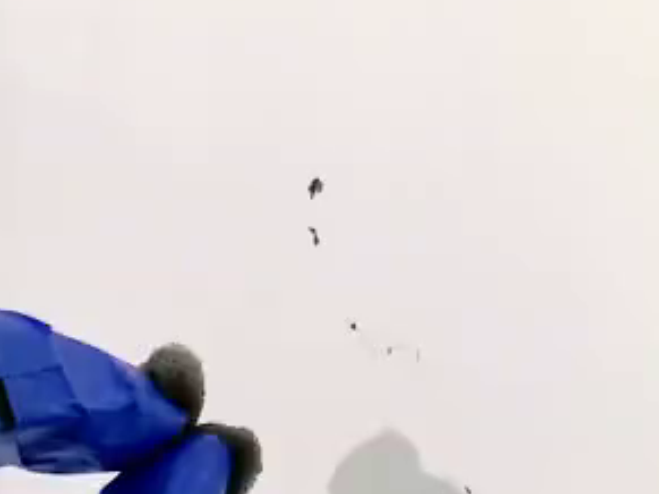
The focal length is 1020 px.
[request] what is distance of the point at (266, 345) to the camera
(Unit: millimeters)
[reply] I'd estimate 182 mm.
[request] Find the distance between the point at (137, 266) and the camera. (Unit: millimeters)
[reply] Around 227 mm.
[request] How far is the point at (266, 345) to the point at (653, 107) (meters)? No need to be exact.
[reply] Roughly 0.08 m in a straight line.
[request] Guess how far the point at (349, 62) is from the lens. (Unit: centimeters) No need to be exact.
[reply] Roughly 18 cm.
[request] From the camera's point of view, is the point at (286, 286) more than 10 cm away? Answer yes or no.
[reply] Yes
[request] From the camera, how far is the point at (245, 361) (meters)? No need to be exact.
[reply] 0.19 m or so.
